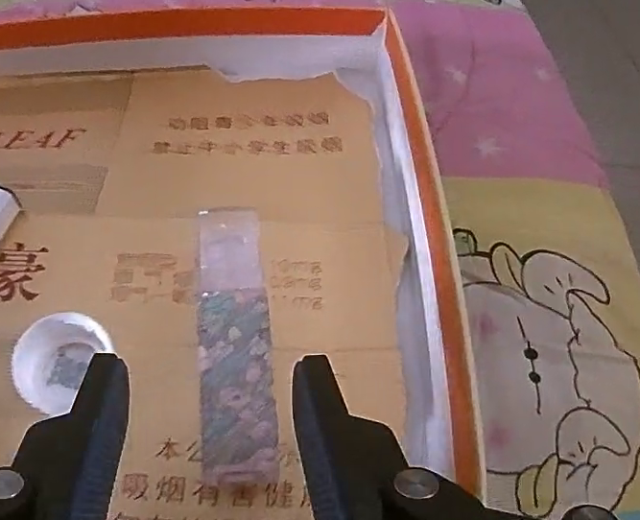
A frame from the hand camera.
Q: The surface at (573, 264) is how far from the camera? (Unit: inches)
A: roughly 8.0 inches
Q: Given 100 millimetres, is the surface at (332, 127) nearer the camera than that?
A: nope
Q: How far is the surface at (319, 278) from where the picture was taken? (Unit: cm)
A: roughly 18.7 centimetres
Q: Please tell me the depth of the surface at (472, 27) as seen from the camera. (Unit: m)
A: roughly 0.284 metres
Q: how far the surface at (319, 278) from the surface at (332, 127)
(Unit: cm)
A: roughly 7.1 centimetres
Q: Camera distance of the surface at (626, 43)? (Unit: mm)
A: roughly 1212 millimetres
